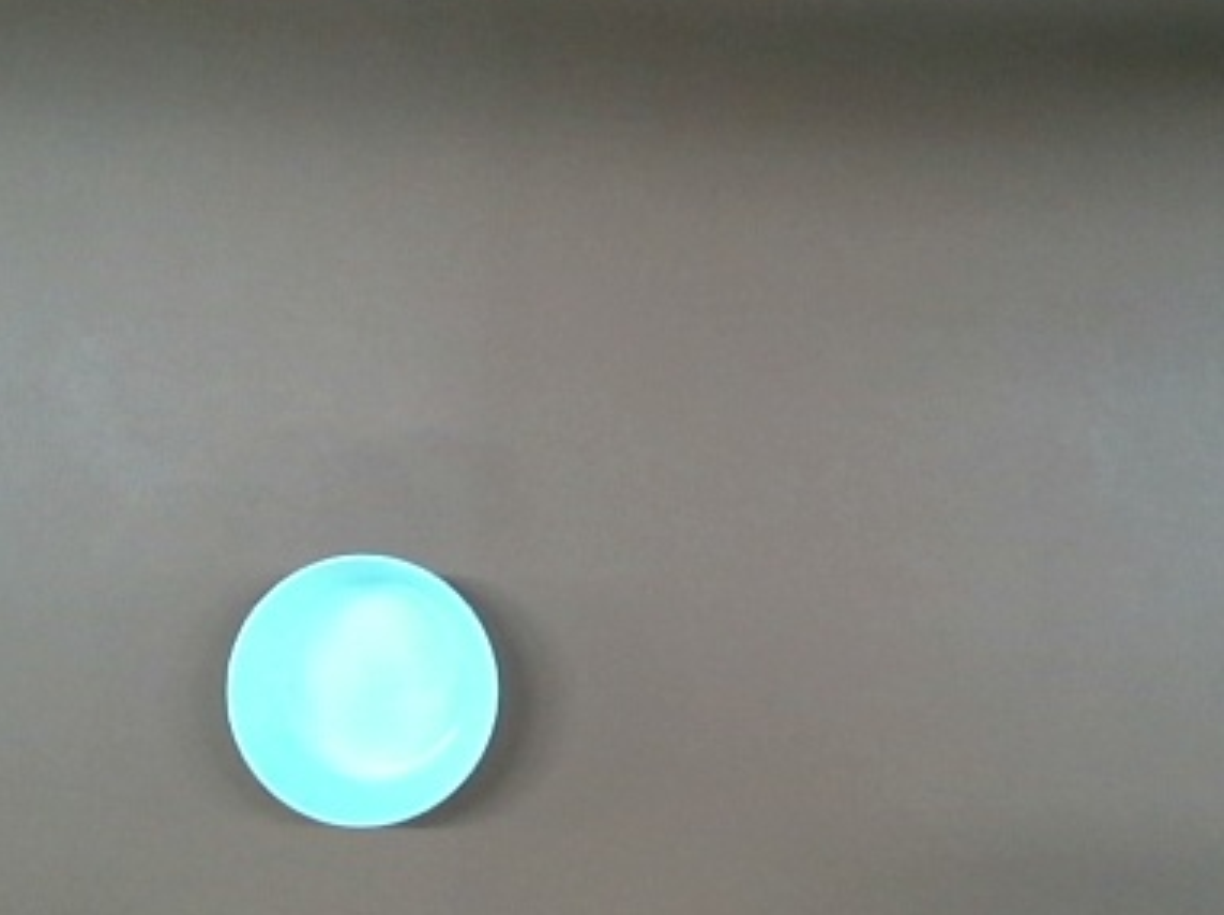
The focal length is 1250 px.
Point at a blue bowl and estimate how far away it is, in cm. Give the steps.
Position in the image: (364, 685)
Endpoints: (226, 691), (499, 691)
Size in the image = 499 - 226 = 273 px
True size ~ 12.3 cm
Distance = focal length * true size / size in the image = 1250 * 12.3 / 273 = 56.3 cm
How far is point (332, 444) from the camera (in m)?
0.60
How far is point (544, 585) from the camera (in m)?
0.59
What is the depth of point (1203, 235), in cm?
59.6
